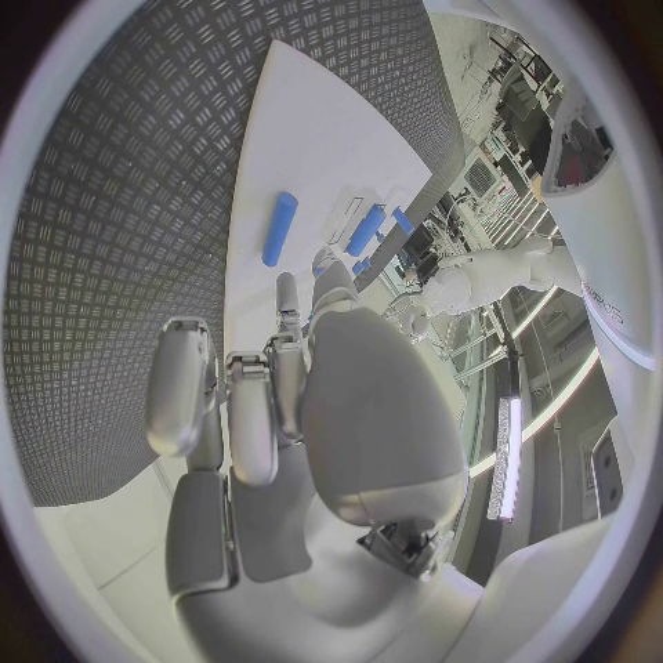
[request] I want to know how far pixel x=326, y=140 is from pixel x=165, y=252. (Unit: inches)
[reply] about 4.8in
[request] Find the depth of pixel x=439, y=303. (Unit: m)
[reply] about 0.387m
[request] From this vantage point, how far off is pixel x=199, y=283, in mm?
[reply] about 125mm
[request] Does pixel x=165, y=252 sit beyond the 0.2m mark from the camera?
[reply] no
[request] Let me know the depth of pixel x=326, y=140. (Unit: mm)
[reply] about 104mm
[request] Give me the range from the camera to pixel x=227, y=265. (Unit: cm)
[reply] about 13.4cm
